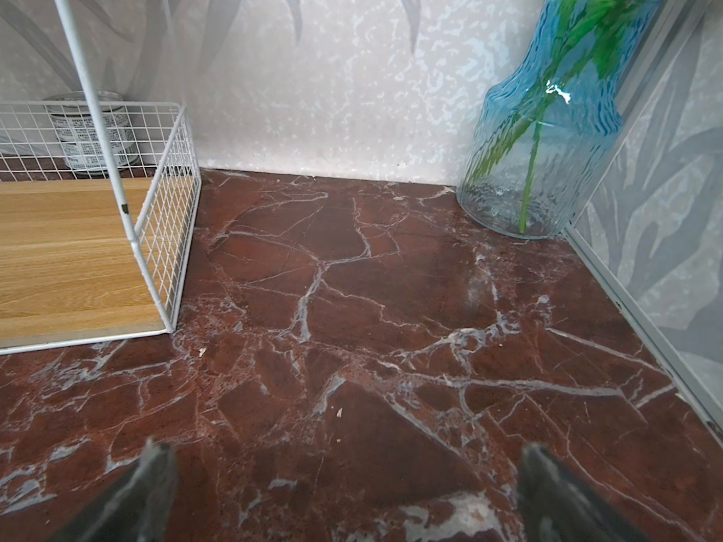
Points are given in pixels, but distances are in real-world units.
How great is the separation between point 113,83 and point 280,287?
31.4 centimetres

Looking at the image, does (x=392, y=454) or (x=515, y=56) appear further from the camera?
(x=515, y=56)

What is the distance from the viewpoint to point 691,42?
34.9 centimetres

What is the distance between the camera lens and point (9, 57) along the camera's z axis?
1.150ft

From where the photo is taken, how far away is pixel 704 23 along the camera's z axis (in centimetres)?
33.8

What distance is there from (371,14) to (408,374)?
0.337m

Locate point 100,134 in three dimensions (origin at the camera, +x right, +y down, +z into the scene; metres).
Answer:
(-0.120, -0.059, 0.151)

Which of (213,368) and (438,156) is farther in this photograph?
(438,156)

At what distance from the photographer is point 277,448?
20.0 cm

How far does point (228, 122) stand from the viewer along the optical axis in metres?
0.410

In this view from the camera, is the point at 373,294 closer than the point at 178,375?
No

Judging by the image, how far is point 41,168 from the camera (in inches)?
14.27

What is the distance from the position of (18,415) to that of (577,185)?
0.457m

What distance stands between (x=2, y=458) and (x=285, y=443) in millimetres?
150

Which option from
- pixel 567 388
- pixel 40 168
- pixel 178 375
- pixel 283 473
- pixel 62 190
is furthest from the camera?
pixel 40 168

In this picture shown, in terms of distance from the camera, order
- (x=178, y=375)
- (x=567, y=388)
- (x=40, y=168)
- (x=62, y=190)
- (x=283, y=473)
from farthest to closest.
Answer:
(x=40, y=168)
(x=62, y=190)
(x=567, y=388)
(x=178, y=375)
(x=283, y=473)

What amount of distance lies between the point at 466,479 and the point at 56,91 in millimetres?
538

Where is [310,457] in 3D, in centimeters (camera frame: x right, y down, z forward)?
(-3.0, 10.0, 19.9)

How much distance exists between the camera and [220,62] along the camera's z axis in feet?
1.215

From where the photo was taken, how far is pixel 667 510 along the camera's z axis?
0.207 metres

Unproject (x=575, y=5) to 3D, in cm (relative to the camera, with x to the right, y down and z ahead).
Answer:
(17.5, -20.3, 28.7)

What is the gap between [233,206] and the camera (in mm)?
356

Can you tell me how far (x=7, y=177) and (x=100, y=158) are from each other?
10.0cm
